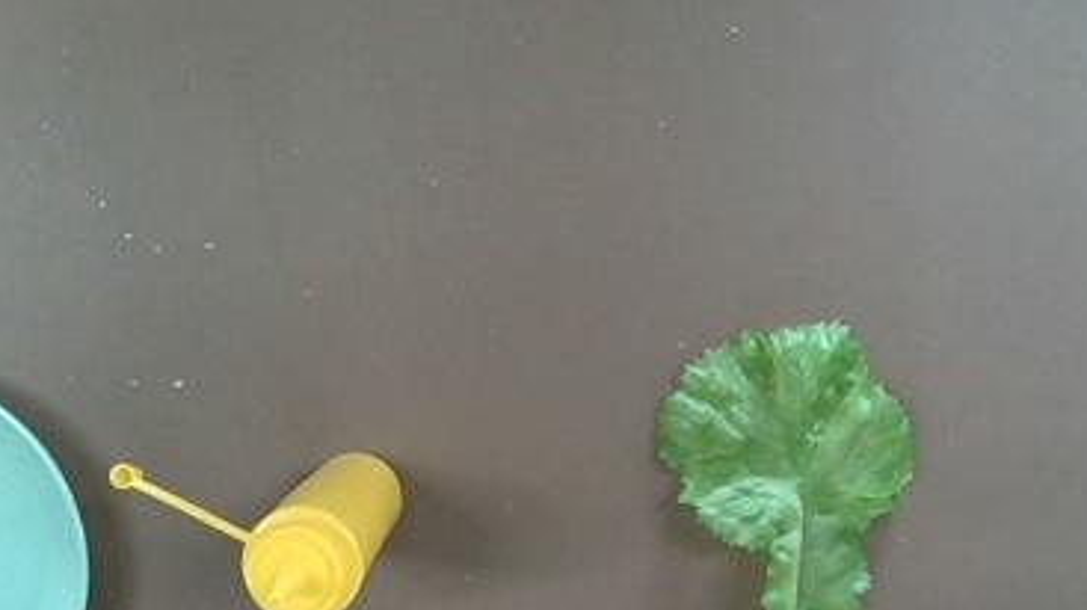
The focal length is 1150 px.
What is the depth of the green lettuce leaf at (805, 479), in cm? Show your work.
Physical size ≈ 14.6 cm
Edges: (732, 340), (867, 597)
Size in pixels = √((867 − 732)² + (597 − 340)²) = 290 px
Depth = focal length × physical size / size in pixels = 1150 × 14.6 / 290 = 57.9 cm
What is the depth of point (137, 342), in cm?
57.8
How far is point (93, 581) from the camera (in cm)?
59.8
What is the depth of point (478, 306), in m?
0.570
